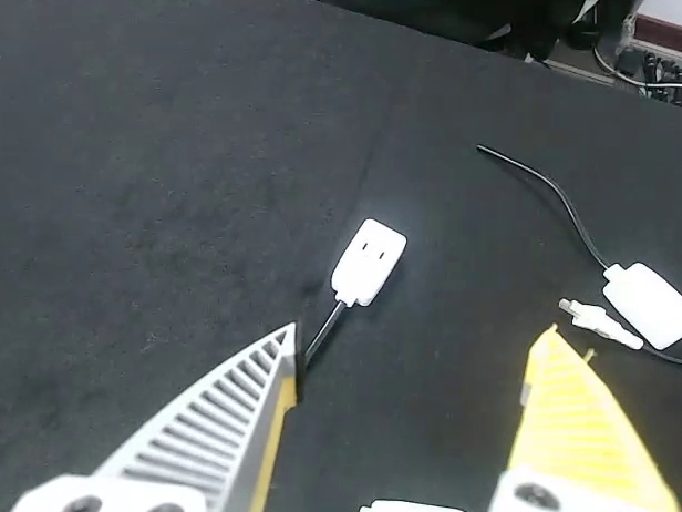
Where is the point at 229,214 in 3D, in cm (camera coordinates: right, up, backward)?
(-7.4, 2.8, -33.3)

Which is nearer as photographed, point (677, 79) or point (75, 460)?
point (75, 460)

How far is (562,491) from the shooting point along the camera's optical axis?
73mm

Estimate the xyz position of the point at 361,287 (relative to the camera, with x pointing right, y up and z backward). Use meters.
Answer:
(0.012, -0.019, -0.305)

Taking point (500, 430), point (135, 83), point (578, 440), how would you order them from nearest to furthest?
point (578, 440) < point (500, 430) < point (135, 83)

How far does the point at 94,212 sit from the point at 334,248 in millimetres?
158

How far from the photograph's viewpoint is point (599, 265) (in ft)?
1.14

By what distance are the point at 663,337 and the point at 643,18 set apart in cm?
153.8

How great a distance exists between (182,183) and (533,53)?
1.724 feet

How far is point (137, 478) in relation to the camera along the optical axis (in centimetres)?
7.9

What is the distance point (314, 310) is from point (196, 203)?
4.29 inches

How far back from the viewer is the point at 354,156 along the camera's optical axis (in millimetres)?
366

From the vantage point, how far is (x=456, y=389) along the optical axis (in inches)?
11.70

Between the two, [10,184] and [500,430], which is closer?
[500,430]

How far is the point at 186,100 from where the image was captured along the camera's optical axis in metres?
0.37

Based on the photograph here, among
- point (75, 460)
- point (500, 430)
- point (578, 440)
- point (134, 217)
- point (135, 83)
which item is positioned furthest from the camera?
point (135, 83)

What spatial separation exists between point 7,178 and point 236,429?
321mm

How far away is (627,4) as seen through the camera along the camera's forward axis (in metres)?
1.37

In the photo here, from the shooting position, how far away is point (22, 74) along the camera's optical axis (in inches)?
14.52

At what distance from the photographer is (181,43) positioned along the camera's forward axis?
39.8cm

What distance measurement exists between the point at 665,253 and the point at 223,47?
1.190 feet

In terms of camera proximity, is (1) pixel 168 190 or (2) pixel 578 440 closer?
(2) pixel 578 440

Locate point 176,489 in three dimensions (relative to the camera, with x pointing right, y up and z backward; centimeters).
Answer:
(-2.4, -3.4, -7.3)
